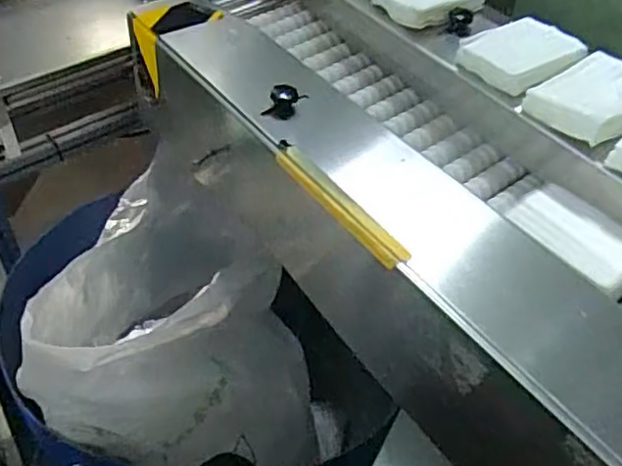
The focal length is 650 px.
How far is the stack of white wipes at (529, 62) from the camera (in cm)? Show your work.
Edges: (455, 59), (587, 49)
Physical size ≈ 12.6 cm
Size in pixels = sqrt((587 - 455)^2 + (59 - 49)^2) = 132 px
Depth = focal length * physical size / size in pixels = 650 * 12.6 / 132 = 62.0 cm
